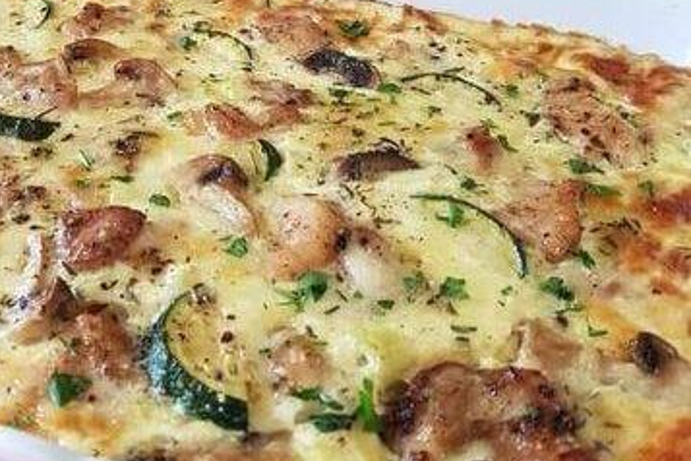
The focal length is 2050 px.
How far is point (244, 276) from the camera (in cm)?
67.6
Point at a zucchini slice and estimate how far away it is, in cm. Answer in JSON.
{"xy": [196, 363], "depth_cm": 64.5}
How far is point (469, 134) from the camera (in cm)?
73.4
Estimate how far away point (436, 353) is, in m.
0.652
